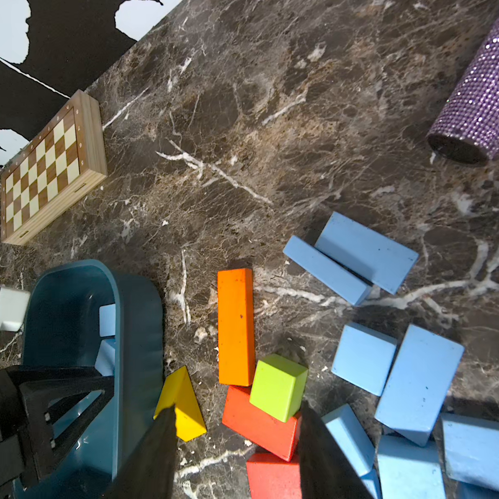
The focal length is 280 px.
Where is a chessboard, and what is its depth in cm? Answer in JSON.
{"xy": [59, 168], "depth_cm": 39.2}
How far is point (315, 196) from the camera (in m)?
0.23
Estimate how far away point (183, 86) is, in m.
0.33
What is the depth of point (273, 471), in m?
0.20
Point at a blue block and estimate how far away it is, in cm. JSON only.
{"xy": [427, 360], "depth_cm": 16.8}
